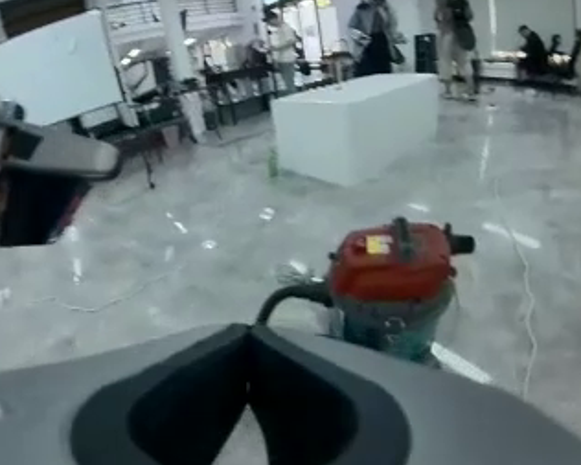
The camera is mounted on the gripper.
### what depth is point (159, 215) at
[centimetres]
184.0 centimetres from the camera.

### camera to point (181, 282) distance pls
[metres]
Estimated at 1.267 metres.

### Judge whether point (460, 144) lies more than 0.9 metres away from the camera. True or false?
True.

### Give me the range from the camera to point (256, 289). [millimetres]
Maybe 1187 millimetres.

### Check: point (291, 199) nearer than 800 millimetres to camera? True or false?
False.

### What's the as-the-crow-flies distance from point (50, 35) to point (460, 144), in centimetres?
Roughly 371.6 centimetres in a straight line.

